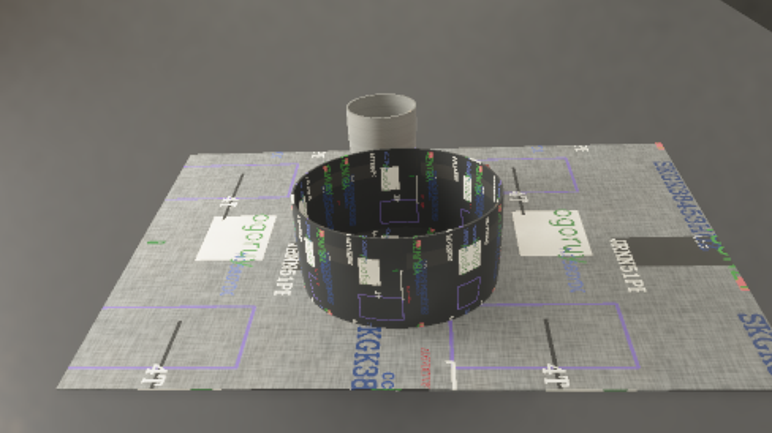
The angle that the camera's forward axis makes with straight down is 63 deg.
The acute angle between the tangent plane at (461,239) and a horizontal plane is 90 deg.
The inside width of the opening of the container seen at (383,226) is 12.6 cm.
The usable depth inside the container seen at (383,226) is 5.7 cm.
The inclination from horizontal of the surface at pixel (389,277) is 88 deg.
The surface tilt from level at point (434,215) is 84 deg.
